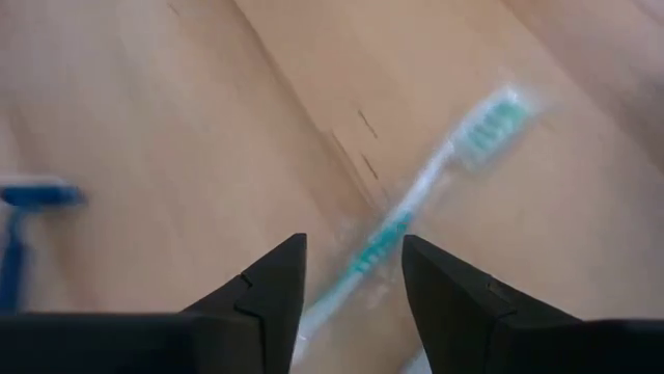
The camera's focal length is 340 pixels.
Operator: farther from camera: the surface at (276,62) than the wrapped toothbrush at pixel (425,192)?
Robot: Yep.
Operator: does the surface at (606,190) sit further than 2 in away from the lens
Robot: Yep.
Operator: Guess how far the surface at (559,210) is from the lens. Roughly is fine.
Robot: About 0.14 m from the camera.
